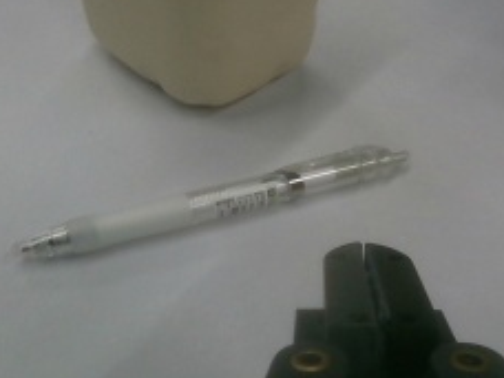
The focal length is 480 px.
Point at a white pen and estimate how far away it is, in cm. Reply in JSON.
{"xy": [365, 162], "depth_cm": 19.8}
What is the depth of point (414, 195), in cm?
20.4
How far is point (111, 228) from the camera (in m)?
0.15
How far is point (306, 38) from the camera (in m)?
0.22
